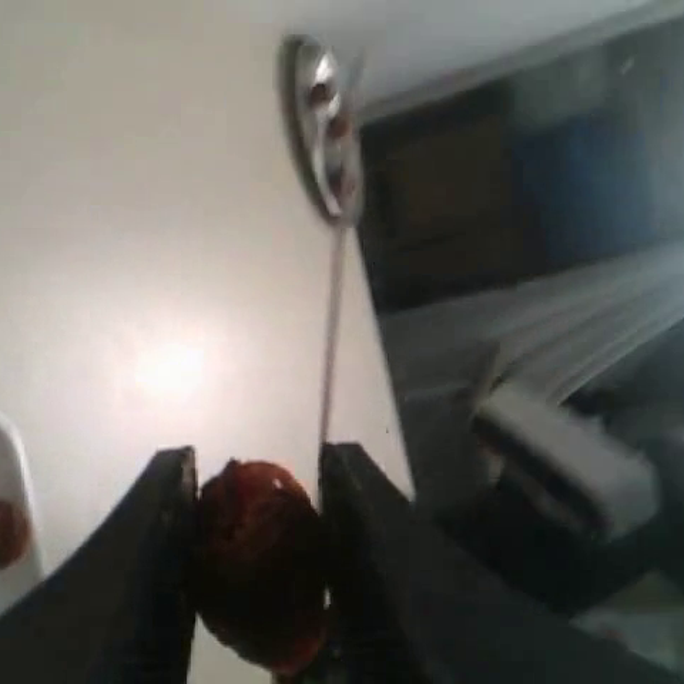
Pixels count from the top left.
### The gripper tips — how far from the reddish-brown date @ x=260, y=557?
approx 1.6 centimeters

